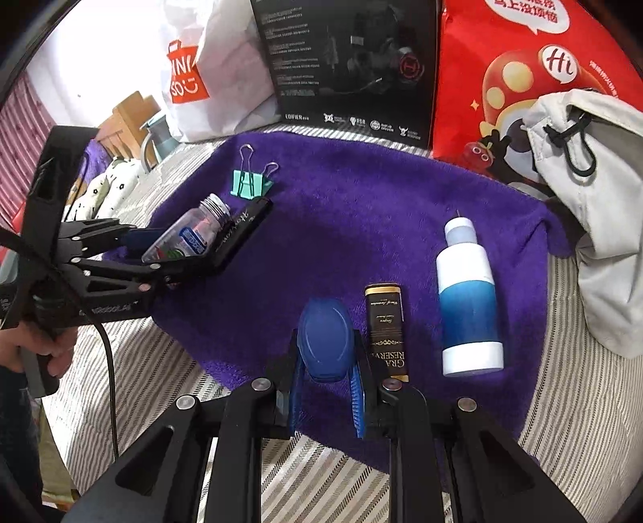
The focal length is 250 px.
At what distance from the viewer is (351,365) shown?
9.2 cm

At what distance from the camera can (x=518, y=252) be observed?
5.85 inches

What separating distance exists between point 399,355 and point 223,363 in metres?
0.10

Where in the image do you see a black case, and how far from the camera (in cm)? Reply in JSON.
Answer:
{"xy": [240, 237], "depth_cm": 19.6}

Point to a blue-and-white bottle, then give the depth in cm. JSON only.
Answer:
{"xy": [468, 309], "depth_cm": 11.5}

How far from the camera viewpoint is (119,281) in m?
0.10

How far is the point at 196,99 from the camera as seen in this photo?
0.24 meters

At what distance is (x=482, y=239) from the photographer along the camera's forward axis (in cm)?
16.9

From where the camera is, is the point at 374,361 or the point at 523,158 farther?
the point at 523,158

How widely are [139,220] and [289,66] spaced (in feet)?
0.95

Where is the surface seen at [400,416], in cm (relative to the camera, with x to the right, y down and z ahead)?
(2.1, 4.1, 6.0)

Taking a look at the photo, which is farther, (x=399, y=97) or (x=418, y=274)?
(x=399, y=97)

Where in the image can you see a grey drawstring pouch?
(594, 200)

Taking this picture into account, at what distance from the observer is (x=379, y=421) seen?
6.4cm

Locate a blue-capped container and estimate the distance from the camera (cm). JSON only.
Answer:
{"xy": [323, 338], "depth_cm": 9.5}

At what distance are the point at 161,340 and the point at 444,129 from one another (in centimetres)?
33.3

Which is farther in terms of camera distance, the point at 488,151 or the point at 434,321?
the point at 488,151

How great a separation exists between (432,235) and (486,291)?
74 millimetres

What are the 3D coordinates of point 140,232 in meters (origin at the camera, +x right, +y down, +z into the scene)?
(-0.167, -0.037, 0.175)

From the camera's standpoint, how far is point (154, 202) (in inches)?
11.16

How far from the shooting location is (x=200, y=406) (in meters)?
0.06

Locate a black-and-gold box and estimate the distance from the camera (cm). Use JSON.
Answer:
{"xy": [385, 329], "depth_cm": 14.0}
